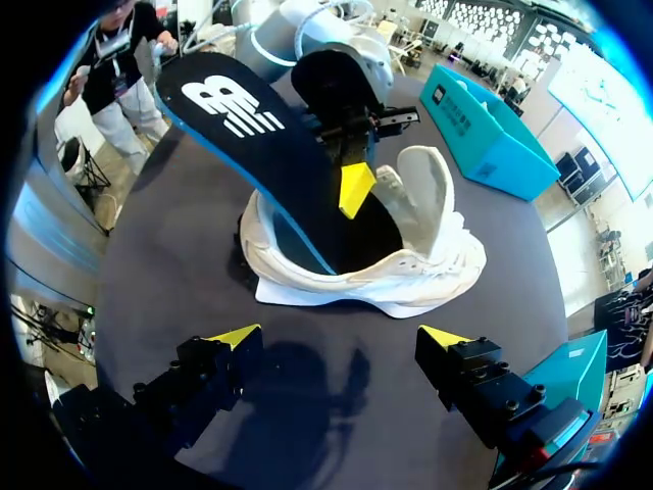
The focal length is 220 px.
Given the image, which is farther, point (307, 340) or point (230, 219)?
point (230, 219)

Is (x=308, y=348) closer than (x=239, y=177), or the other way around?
(x=308, y=348)

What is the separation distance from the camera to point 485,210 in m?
0.35

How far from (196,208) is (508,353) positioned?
0.53 m

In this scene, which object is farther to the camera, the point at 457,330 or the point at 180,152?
the point at 180,152

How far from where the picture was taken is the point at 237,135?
0.249 ft

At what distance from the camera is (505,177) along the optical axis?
0.35m

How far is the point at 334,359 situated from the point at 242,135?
213 millimetres

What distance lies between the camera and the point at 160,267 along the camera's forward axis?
202 millimetres

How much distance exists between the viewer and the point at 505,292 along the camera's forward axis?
0.28 metres

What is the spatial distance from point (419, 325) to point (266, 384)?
18.8 cm

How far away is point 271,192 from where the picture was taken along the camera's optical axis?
0.09 meters

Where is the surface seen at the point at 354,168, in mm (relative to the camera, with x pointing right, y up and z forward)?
(10, 61, 153)

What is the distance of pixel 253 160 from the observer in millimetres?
84

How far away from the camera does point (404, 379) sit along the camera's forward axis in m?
0.21

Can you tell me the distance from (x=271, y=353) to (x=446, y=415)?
23.5cm

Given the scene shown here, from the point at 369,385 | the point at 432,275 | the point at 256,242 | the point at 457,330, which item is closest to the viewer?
the point at 256,242

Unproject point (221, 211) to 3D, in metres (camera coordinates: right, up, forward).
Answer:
(-0.157, 0.052, 0.249)

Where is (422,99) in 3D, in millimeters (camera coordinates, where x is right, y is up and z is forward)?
(246, 456, 494)

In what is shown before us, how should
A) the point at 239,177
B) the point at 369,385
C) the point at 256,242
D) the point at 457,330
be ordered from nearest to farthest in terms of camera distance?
the point at 256,242
the point at 369,385
the point at 457,330
the point at 239,177

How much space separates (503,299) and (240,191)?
444 millimetres

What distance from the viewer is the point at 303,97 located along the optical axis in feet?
0.54

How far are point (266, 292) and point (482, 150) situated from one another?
1.421ft
